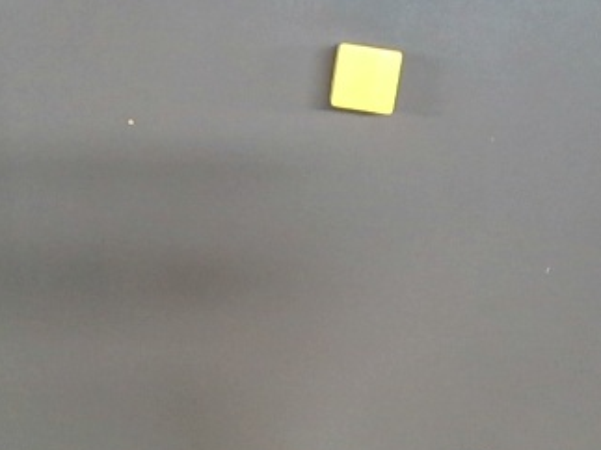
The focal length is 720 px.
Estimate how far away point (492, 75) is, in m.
0.605
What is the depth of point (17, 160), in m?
0.638
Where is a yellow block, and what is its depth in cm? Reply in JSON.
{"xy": [369, 79], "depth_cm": 56.4}
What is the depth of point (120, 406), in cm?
68.7
